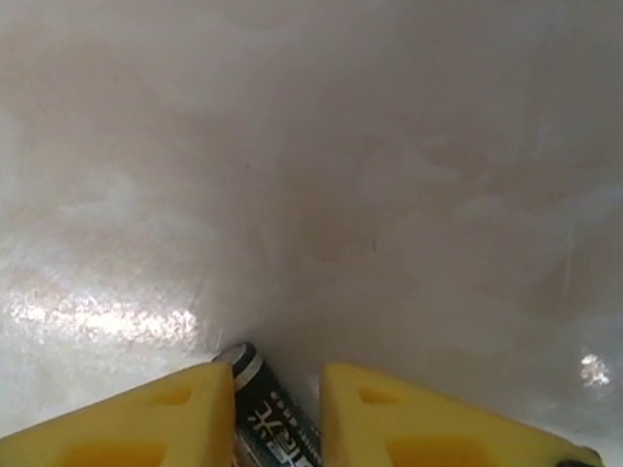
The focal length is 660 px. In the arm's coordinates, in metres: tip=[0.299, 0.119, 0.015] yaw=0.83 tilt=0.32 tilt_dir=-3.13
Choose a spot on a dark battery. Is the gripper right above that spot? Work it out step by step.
Dark battery: pixel (278, 432)
Spot straight below the gripper: (283, 381)
Error right in the image ~ 0.000 m
Error up in the image ~ -0.008 m
Image right, in the arm's axes = (cos(yaw), sin(yaw)) = (cos(0.83), sin(0.83)) = (0.675, 0.738)
Image up, in the arm's axes = (-sin(yaw), cos(yaw)) = (-0.738, 0.675)
Move = error right * image right + error up * image up = 0.000 * (0.675, 0.738) + (-0.008) * (-0.738, 0.675) = (0.006, -0.005) m
New position = tip + move = (0.299, 0.119) + (0.006, -0.005) = (0.305, 0.114) m
Distance to move = sqrt(0.006**2 + (-0.005)**2) = 0.008 m
Lined up (within 0.02 m)? 0.008 < 0.02, so yes
